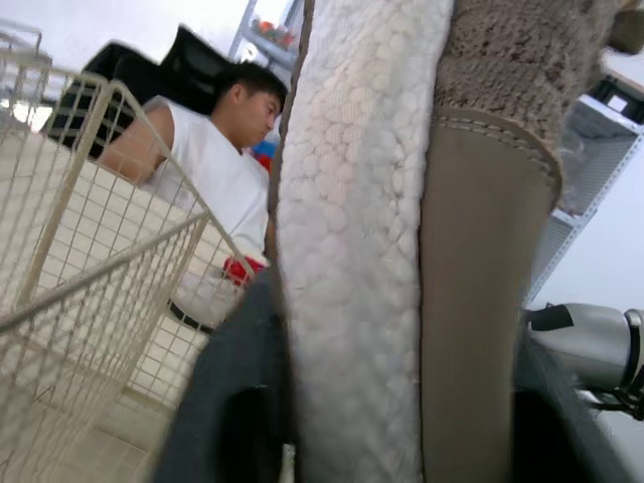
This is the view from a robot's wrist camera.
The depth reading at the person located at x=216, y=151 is 104.3 cm.
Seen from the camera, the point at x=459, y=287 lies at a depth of 6.0 cm.
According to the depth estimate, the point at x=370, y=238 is 6.0 cm from the camera.
